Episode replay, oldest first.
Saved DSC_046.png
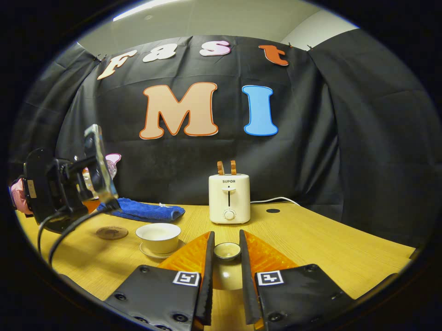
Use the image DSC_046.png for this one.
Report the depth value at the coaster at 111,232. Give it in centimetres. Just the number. 27.4
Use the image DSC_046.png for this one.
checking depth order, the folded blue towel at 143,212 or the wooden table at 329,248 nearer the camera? wooden table
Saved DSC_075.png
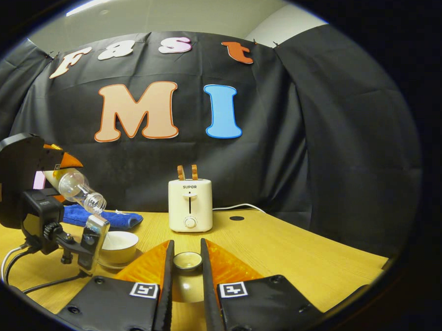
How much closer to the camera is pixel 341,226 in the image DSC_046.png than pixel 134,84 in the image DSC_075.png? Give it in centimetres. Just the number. 32.7
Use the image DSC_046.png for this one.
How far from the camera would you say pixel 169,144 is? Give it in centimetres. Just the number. 67.3
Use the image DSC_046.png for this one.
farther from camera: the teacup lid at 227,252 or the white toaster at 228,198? white toaster
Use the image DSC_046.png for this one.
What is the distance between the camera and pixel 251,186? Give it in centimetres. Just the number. 66.2
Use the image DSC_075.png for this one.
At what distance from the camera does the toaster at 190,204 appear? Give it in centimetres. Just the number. 40.7
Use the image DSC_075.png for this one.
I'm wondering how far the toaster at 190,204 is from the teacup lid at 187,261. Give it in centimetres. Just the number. 30.6
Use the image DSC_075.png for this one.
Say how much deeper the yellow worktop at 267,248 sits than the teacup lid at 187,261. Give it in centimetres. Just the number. 18.9
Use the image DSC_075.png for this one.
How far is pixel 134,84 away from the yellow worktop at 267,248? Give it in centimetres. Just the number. 90.5
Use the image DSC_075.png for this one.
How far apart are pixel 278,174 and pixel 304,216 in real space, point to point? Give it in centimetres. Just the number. 26.8
